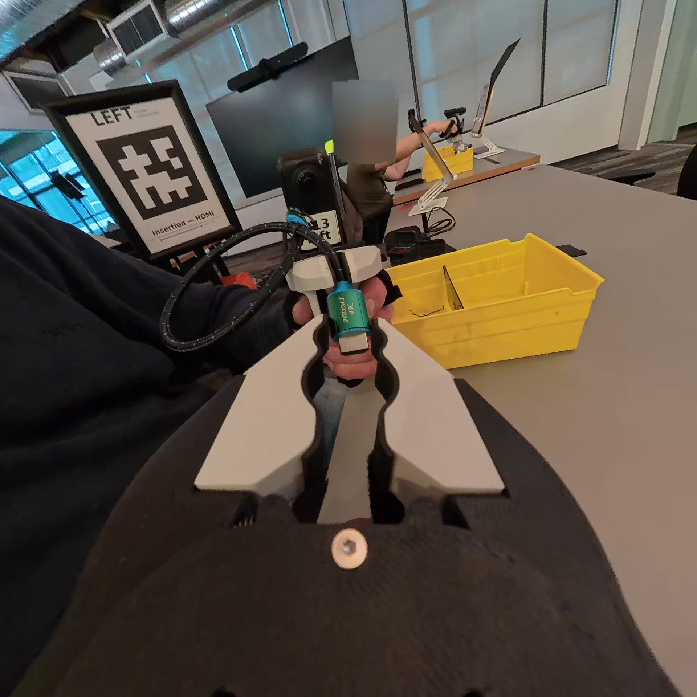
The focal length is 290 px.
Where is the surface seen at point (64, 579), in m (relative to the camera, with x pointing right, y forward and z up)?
(-0.198, 0.204, -0.161)

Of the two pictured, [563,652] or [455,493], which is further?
[455,493]

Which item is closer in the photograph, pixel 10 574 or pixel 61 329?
pixel 10 574

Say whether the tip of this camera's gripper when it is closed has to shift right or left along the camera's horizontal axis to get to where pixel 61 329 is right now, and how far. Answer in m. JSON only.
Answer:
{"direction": "left", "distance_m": 0.270}

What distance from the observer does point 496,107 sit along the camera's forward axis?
12.385 feet

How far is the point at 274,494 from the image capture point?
0.061 m

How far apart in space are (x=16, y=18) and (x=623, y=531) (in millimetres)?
4906

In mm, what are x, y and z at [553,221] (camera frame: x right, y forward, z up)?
(558, 796, 344)

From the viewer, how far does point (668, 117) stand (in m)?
3.340

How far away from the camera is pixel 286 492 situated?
0.069m

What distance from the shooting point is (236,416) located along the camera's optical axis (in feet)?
0.260

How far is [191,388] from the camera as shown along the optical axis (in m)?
0.384

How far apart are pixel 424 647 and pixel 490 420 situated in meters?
0.053

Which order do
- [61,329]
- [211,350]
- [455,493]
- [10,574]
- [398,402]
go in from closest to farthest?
[455,493] → [398,402] → [10,574] → [61,329] → [211,350]

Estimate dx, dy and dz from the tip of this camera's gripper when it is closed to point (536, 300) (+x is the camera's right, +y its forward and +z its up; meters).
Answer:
(0.222, 0.194, 0.042)

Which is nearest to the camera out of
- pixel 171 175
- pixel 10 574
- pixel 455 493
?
pixel 455 493

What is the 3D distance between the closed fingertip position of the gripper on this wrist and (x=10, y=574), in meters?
0.272

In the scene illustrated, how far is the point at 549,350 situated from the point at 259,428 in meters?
0.434

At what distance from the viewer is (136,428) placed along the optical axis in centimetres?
27.8

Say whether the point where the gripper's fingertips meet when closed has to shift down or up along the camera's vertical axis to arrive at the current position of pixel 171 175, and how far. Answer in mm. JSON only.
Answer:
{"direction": "up", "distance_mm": 377}

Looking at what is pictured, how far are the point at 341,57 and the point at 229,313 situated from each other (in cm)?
364.3

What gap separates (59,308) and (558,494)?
1.308 ft

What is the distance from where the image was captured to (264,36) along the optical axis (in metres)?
3.661

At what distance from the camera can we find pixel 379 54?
3685 millimetres

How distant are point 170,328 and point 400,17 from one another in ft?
16.544

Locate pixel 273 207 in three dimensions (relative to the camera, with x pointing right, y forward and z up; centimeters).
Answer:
(-113.2, 443.7, 214.0)

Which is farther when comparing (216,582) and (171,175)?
(171,175)
